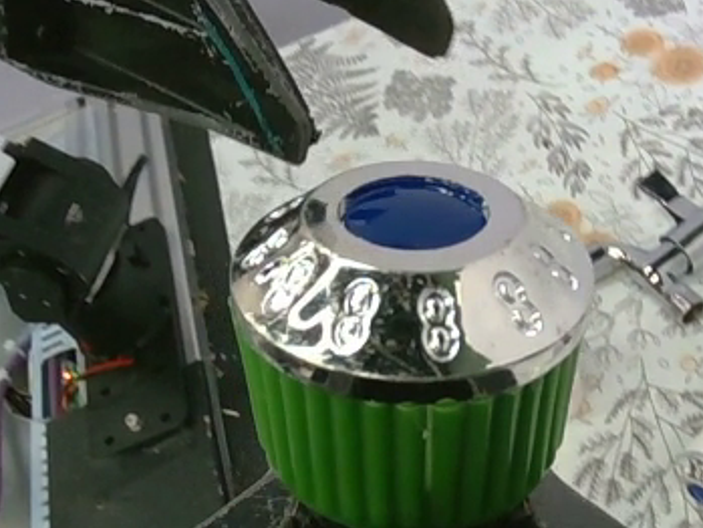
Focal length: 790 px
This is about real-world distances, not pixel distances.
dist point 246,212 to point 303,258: 54.9 centimeters
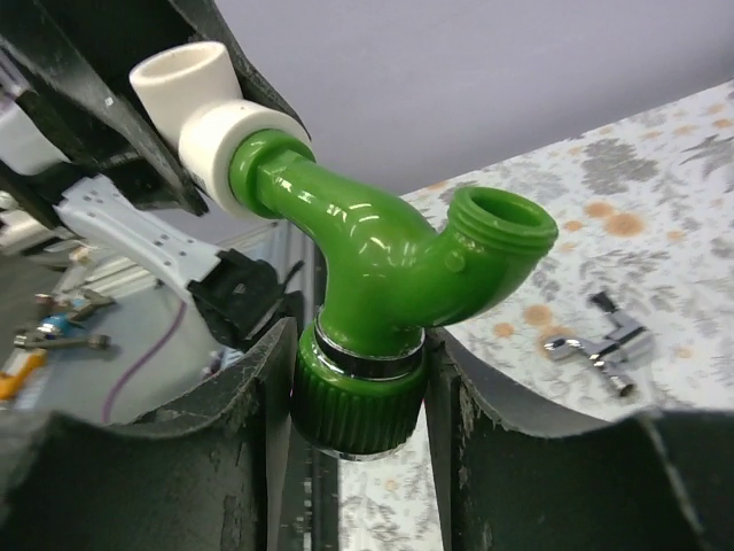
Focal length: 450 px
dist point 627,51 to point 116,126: 75.0 centimeters
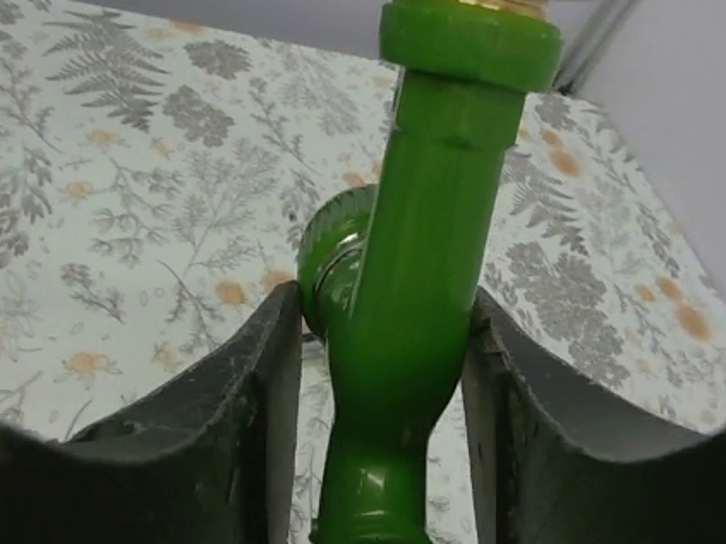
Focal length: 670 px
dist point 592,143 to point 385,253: 74.5 centimeters
